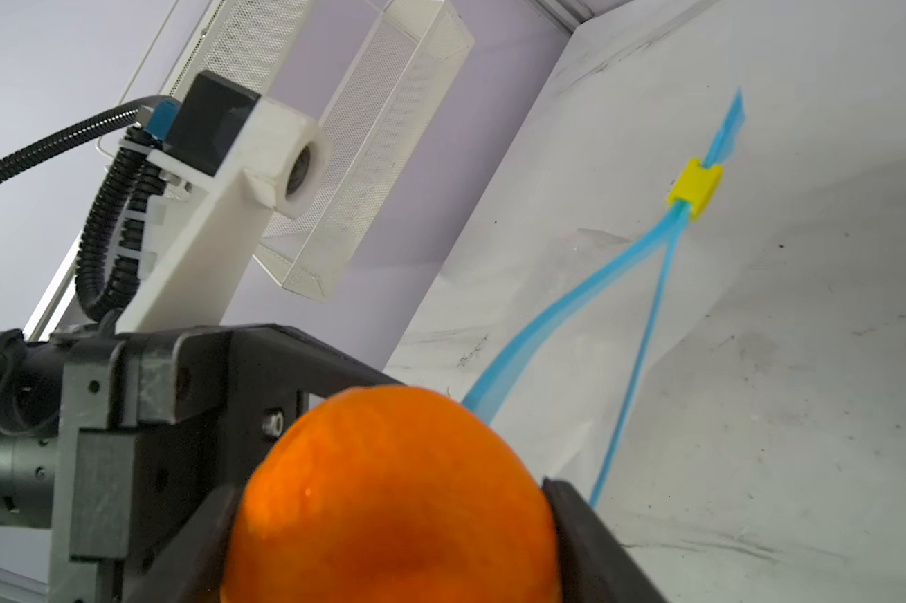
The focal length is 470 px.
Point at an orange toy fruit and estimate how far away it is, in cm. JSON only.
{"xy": [393, 507], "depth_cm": 7.4}
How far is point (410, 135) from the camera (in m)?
0.51
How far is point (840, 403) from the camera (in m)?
0.20
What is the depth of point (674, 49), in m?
0.42
